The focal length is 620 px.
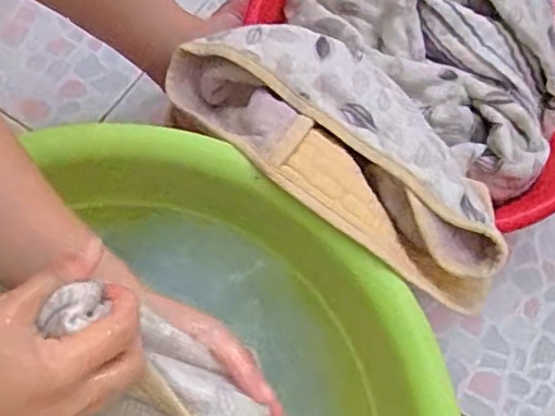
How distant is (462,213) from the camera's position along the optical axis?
0.486 meters

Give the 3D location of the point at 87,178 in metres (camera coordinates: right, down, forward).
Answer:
(-0.159, -0.025, 0.514)

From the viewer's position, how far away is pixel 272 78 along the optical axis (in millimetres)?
526

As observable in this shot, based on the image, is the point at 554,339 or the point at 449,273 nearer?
the point at 449,273

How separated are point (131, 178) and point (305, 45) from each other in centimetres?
18.9

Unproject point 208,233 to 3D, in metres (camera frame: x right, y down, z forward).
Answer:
(-0.059, 0.022, 0.532)

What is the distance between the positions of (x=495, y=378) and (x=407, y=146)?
288mm

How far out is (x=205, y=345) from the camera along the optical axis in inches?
16.03

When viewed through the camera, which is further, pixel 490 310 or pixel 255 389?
pixel 490 310

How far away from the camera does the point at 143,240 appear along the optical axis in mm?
539

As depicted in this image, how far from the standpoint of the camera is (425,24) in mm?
638

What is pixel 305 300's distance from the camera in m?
0.529

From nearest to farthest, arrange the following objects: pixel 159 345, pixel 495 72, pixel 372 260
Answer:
pixel 159 345, pixel 372 260, pixel 495 72

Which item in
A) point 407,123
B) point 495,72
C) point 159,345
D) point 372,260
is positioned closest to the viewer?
point 159,345

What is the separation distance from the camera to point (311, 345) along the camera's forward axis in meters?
0.533

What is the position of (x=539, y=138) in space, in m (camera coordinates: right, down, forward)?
(0.254, -0.067, 0.612)

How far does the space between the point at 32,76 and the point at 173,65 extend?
10.13 inches

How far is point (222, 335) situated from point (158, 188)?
0.156m

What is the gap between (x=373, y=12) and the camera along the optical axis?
61.7 cm

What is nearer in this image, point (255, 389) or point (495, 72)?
point (255, 389)

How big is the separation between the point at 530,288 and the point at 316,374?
0.944ft

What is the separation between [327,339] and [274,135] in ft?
0.585

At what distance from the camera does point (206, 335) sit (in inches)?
16.14
